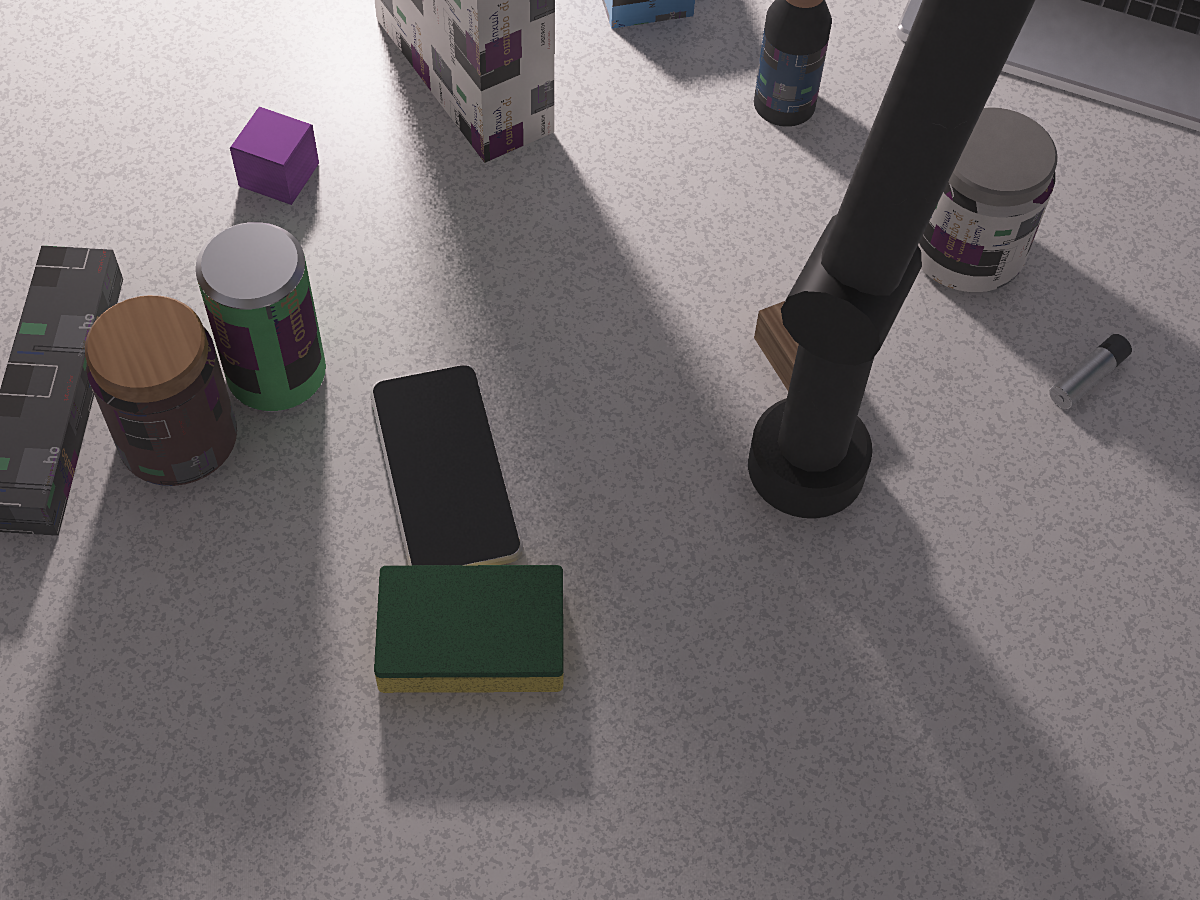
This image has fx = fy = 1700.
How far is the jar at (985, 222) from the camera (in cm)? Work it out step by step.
True size ≈ 12.4 cm
Edges: (954, 288), (1034, 121)
Size in pixels = √((1034 − 954)² + (288 − 121)²) = 185 px
Depth = focal length × true size ÷ size in pixels = 1700 × 12.4 ÷ 185 = 113.9 cm
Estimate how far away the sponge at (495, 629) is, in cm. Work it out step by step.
True size ≈ 11.0 cm
Edges: (376, 629), (562, 629)
Size in pixels = 562 − 376 = 186 px
Depth = focal length × true size ÷ size in pixels = 1700 × 11.0 ÷ 186 = 100.5 cm
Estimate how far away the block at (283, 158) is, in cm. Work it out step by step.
True size ≈ 6.0 cm
Edges: (234, 141), (314, 169)
Size in pixels = √((314 − 234)² + (169 − 141)²) = 85 px
Depth = focal length × true size ÷ size in pixels = 1700 × 6.0 ÷ 85 = 120.0 cm
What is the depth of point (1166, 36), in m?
1.303
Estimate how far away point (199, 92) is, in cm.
126.3
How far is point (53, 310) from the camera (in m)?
1.114
